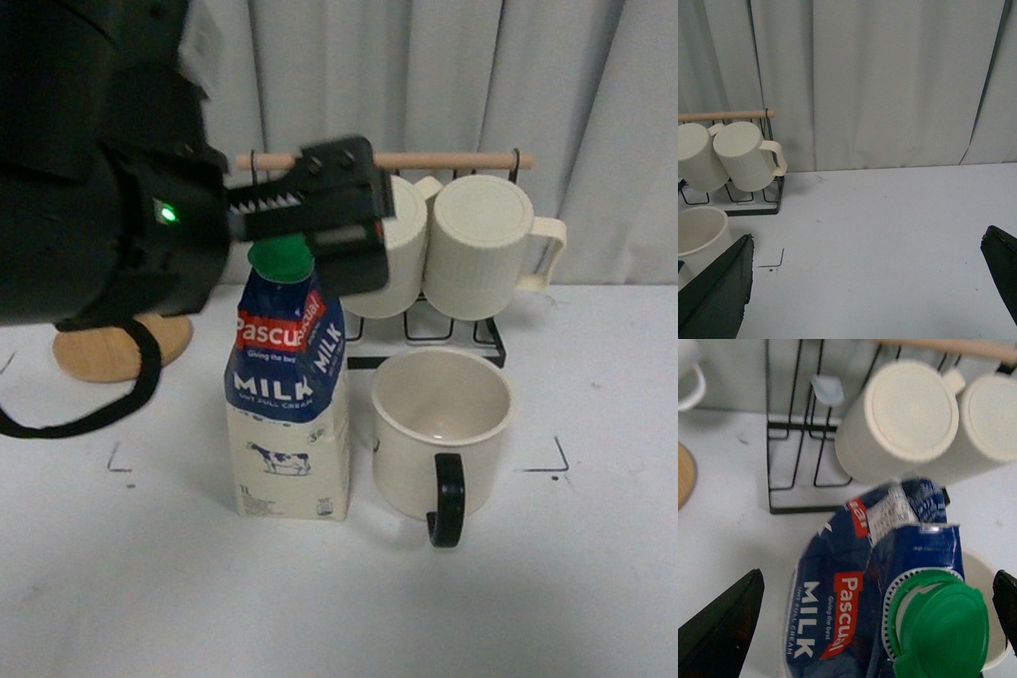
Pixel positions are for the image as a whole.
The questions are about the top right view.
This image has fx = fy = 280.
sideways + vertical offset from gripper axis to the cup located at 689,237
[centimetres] Left: 22.2 centimetres, down: 21.8 centimetres
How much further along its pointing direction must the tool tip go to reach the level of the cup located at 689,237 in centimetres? ~23.2 centimetres
